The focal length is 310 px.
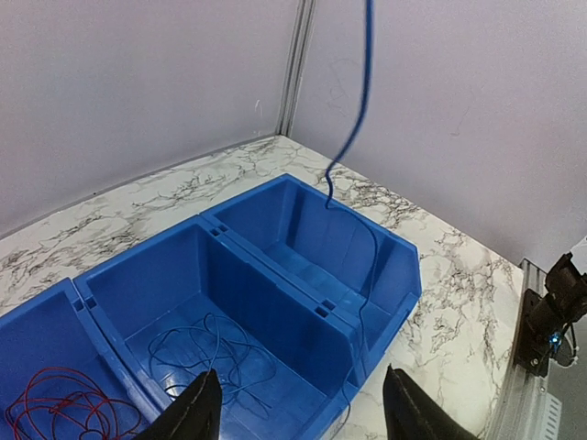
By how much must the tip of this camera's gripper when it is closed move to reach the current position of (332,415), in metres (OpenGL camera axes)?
(0.028, -0.113, -0.143)

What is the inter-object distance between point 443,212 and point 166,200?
602mm

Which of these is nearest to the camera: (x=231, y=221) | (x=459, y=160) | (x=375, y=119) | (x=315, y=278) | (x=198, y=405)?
(x=198, y=405)

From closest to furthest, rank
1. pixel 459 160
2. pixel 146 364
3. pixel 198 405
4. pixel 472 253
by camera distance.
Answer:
pixel 198 405 < pixel 146 364 < pixel 472 253 < pixel 459 160

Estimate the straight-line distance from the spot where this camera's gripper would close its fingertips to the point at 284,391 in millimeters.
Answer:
235

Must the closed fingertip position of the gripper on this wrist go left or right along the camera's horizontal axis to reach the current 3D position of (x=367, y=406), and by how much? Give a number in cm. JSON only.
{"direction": "right", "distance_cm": 7.3}

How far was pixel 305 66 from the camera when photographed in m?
0.754

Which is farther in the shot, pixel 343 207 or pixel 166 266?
pixel 343 207

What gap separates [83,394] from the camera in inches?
9.10

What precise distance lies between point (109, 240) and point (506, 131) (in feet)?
2.469

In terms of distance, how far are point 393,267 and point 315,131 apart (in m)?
0.558

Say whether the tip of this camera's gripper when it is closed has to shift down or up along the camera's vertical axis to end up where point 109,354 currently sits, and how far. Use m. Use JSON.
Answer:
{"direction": "down", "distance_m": 0.038}

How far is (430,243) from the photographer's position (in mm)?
553

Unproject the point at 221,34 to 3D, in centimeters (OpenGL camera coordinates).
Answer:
(-16.1, 39.9, -54.7)

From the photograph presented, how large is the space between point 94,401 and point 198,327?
0.149 m

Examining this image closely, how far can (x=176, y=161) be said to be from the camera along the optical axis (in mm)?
647

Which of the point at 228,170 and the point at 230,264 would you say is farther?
the point at 228,170

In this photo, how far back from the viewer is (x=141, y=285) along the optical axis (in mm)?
287

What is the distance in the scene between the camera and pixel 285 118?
850 millimetres

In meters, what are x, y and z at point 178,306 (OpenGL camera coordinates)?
(-0.147, -0.098, -0.351)

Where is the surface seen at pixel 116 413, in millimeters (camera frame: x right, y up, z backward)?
(-178, -183, -229)

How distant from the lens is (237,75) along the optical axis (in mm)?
646

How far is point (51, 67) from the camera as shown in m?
0.330

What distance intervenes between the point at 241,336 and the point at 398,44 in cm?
65.1

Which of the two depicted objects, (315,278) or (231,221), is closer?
(231,221)

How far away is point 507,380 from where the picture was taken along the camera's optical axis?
332 mm
